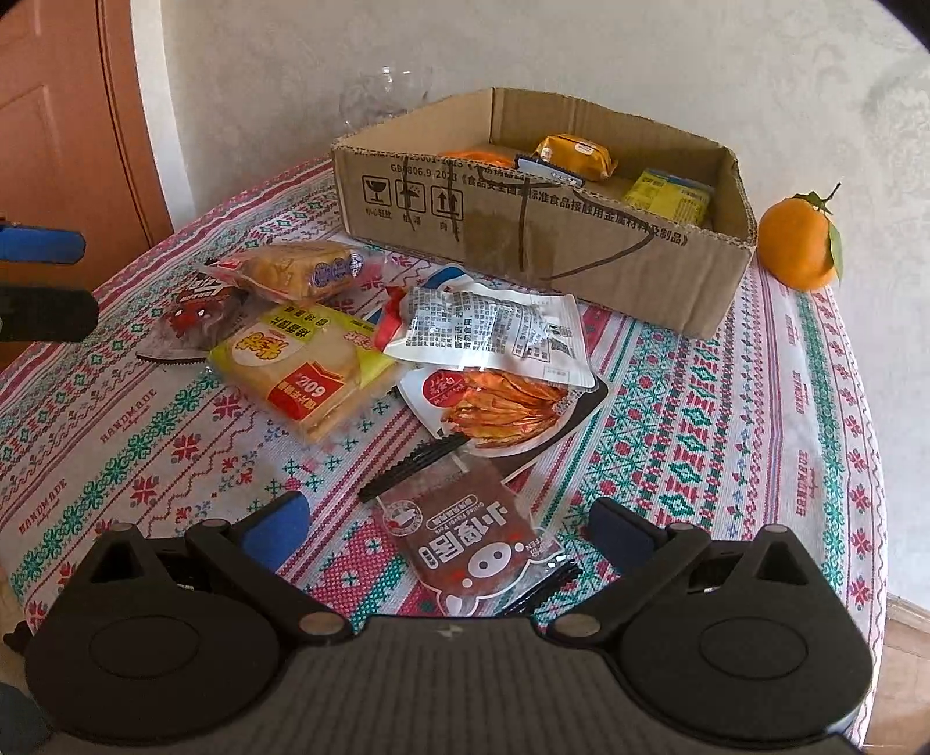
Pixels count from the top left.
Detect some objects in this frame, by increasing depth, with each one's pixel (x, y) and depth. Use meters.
1. kimchi packet: [473, 541], 0.143 m
2. yellow bread package: [316, 365], 0.166 m
3. white snack packet: [468, 323], 0.177 m
4. packaged bread bun: [305, 273], 0.189 m
5. dark red snack packet: [207, 309], 0.207 m
6. cardboard box: [395, 188], 0.233 m
7. yellow snack packet: [664, 194], 0.287 m
8. yellow snack packet: [589, 160], 0.323 m

